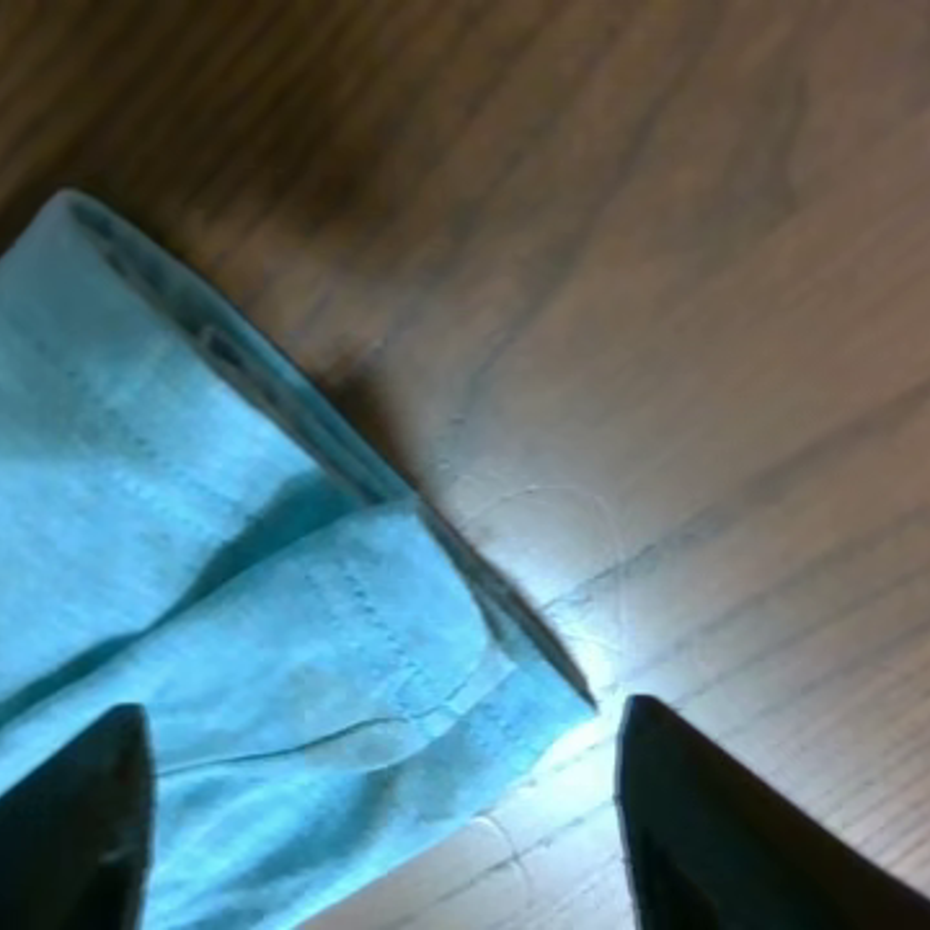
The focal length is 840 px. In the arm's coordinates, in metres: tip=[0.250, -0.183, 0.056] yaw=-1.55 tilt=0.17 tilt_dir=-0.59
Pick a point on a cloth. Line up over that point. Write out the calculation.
Cloth: pixel (63, 543)
Spot straight below the gripper: (351, 580)
Offset right in the picture ≈ -0.052 m
Offset up in the picture ≈ 0.002 m
Picture right, in the arm's axes = (cos(yaw), sin(yaw)) = (cos(-1.55), sin(-1.55)) = (0.021, -1.000)
Picture up, in the arm's axes = (-sin(yaw), cos(yaw)) = (1.000, 0.021)
Move = offset right * picture right + offset up * picture up = -0.052 * (0.021, -1.000) + 0.002 * (1.000, 0.021) = (0.001, 0.052) m
Goal = tip + move = (0.250, -0.183) + (0.001, 0.052) = (0.251, -0.131) m
Distance to move = sqrt(0.001^2 + 0.052^2) = 0.052 m
Lined up before moving (within 0.02 m)? 0.052 >= 0.02, so no
